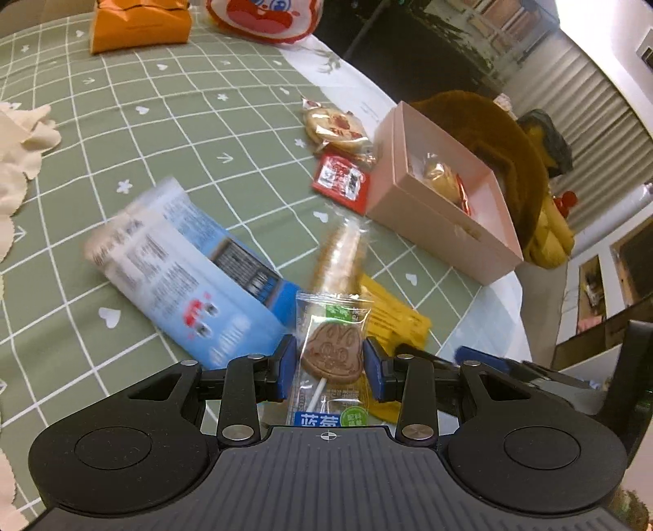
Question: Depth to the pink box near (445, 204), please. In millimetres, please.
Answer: Approximately 286 millimetres.

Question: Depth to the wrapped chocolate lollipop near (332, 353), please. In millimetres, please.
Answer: Approximately 144 millimetres.

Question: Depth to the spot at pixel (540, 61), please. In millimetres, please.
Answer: Approximately 2807 millimetres.

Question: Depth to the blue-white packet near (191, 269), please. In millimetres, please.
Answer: Approximately 178 millimetres.

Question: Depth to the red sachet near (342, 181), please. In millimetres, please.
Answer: Approximately 322 millimetres.

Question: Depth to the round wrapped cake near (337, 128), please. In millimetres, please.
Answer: Approximately 345 millimetres.

